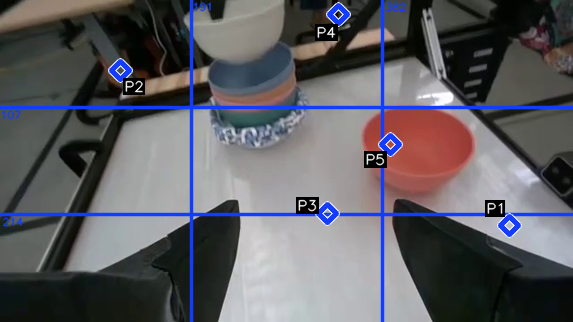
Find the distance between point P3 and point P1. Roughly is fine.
241 millimetres.

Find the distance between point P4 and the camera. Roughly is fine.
2541 millimetres.

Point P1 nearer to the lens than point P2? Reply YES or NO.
YES.

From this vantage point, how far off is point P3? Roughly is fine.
438 millimetres.

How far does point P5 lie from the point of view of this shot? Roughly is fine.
484 millimetres.

